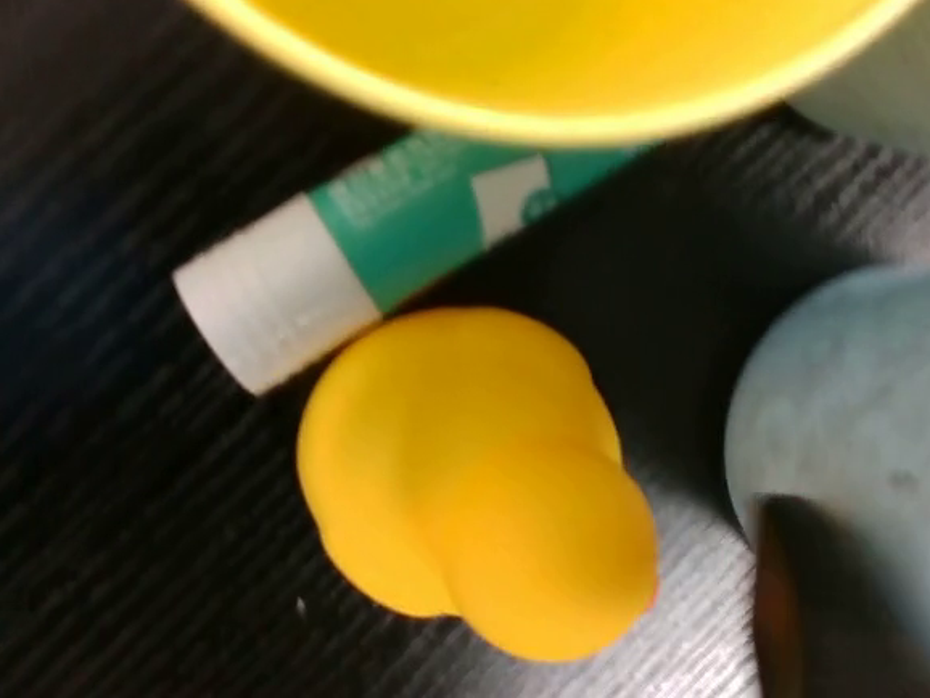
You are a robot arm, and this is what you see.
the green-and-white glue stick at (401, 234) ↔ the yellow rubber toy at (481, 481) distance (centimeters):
3.4
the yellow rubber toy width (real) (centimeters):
4.3
